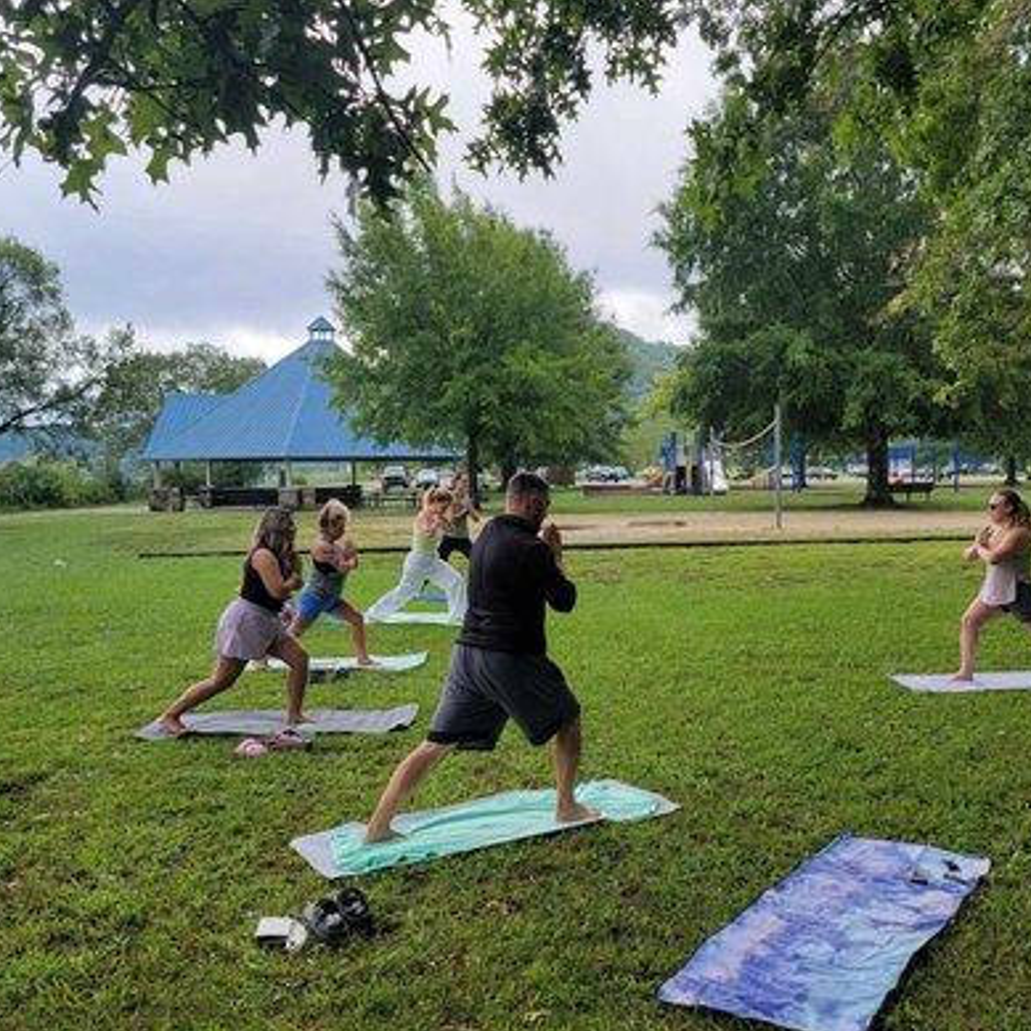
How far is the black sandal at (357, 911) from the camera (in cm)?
400.8
